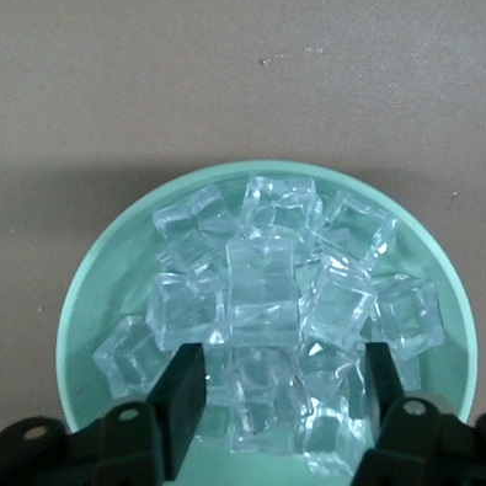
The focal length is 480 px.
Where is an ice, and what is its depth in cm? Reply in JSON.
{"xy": [131, 359], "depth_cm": 16.4}
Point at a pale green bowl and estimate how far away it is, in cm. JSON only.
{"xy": [108, 289], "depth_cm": 15.7}
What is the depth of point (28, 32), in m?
0.186
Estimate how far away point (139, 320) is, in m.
0.165
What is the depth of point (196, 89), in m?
0.190
